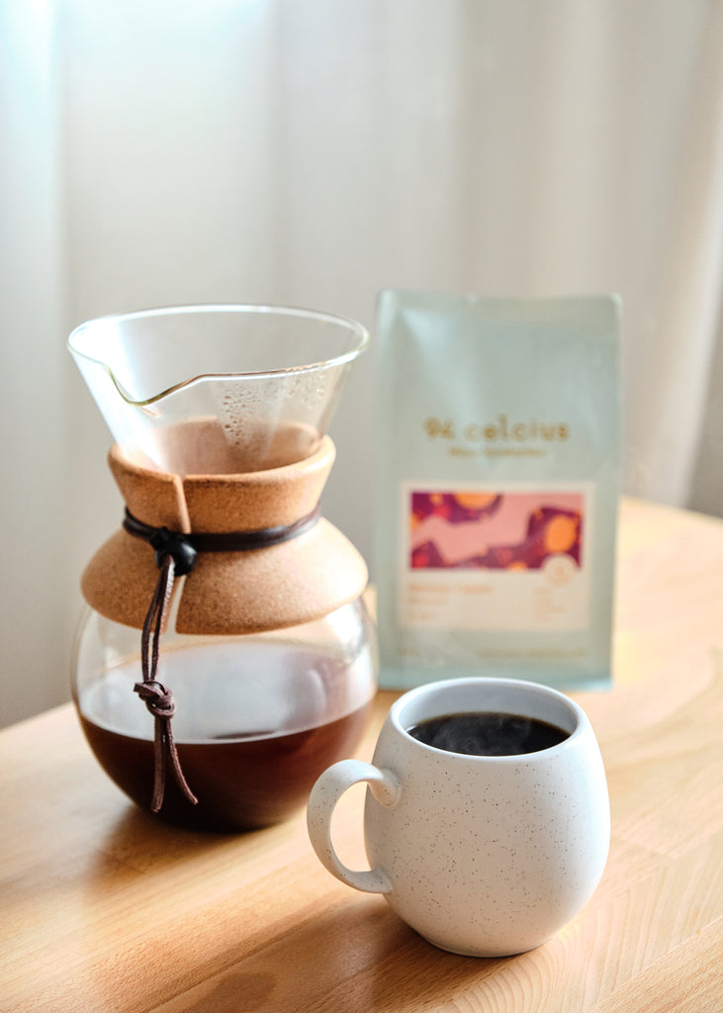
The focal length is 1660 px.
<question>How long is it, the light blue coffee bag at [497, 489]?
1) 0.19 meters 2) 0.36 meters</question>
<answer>1</answer>
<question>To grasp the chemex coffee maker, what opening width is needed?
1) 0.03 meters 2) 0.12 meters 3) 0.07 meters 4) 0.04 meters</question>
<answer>2</answer>
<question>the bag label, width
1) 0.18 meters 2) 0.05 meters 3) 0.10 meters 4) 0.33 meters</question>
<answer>3</answer>
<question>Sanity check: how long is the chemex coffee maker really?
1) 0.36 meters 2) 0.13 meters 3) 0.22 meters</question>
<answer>3</answer>
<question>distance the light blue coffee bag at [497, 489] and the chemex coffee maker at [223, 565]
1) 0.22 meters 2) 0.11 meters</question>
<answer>1</answer>
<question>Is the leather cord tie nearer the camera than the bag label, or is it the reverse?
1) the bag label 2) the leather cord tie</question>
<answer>2</answer>
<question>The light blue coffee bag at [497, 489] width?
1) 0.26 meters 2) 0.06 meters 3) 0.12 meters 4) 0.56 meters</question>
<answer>3</answer>
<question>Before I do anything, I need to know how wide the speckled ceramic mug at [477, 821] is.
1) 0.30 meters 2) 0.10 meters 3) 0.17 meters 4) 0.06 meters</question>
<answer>2</answer>
